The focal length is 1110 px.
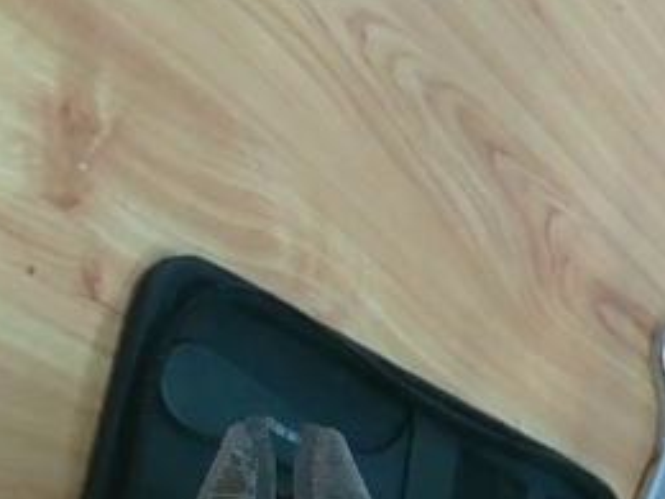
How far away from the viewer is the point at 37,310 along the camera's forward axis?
236 mm

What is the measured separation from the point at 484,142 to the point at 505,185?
0.017 m

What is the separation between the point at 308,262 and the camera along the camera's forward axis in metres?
0.304

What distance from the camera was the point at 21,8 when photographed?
0.244 metres

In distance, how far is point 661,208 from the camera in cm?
47.4

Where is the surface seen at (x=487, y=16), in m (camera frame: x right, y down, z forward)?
(0.053, -0.079, 0.389)

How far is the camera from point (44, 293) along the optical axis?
0.238m

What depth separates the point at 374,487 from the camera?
0.976 feet

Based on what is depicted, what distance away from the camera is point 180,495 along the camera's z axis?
0.812ft

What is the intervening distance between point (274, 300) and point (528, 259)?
13.7 cm

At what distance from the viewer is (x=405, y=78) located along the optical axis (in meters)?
0.348

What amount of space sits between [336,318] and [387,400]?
27 millimetres

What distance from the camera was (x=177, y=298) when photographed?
0.257 meters

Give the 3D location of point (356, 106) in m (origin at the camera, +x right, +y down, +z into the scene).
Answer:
(0.007, -0.041, 0.328)

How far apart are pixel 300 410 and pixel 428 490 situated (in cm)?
5.5

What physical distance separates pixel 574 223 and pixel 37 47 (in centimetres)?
23.5

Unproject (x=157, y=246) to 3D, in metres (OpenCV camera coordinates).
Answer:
(-0.042, 0.000, 0.264)
